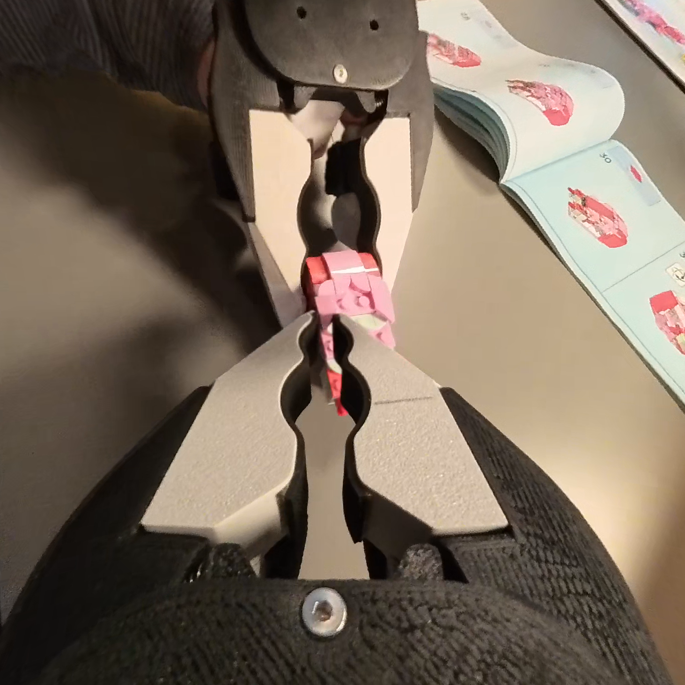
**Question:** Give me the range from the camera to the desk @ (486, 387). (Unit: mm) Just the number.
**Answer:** 214

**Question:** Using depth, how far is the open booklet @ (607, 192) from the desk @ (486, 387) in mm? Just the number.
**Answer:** 197

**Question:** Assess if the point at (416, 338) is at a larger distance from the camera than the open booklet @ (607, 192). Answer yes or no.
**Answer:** no

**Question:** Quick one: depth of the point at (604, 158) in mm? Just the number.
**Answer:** 305

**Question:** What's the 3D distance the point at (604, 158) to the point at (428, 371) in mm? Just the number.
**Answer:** 241

